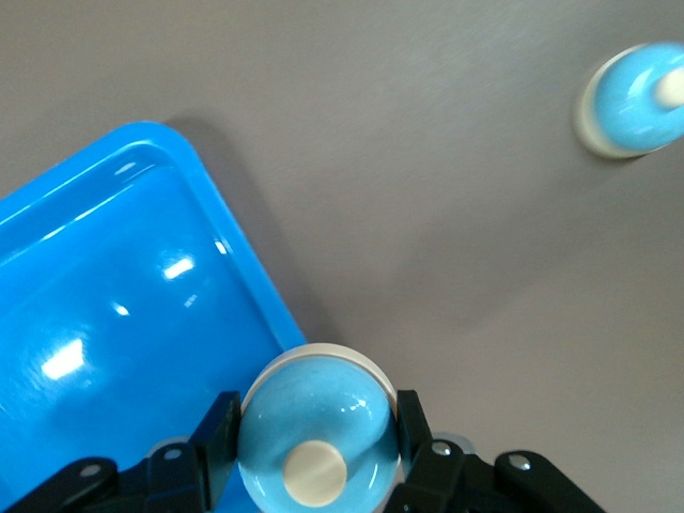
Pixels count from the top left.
Q1. How far does pixel [457, 288] sit from pixel [45, 189] in centimeters?
A1. 27.3 centimetres.

Q2. Estimate how far from the lens pixel [457, 288] is. In centimeters, please.
A2. 28.8 centimetres.

Q3. does pixel [45, 189] sit closer to the lens than pixel [455, 439] does
A3. Yes.

Q4. Looking at this photo, what's the depth of pixel [668, 183] in centimeters?
A4. 27.3 centimetres.

Q5. Tell me how far into the scene pixel [535, 203] sits, measured from the camera. In centimeters, please.
A5. 27.8 centimetres.

Q6. Is pixel [617, 203] nearer than 60 centimetres to the camera or not?
A6. Yes.

Q7. At what distance from the camera does pixel [342, 128] appear in centimeters?
A7. 27.6 centimetres.

